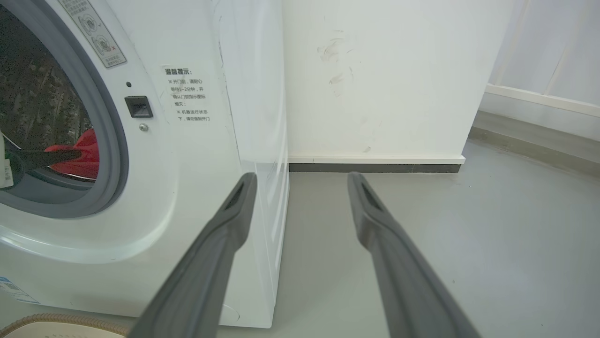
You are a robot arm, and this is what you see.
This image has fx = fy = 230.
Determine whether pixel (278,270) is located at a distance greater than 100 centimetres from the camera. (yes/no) No
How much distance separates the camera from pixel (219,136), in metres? 0.228
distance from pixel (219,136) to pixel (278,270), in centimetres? 44.0
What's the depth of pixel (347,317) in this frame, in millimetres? 505
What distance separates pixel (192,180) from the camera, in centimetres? 25.9
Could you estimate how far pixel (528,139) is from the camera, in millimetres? 1056
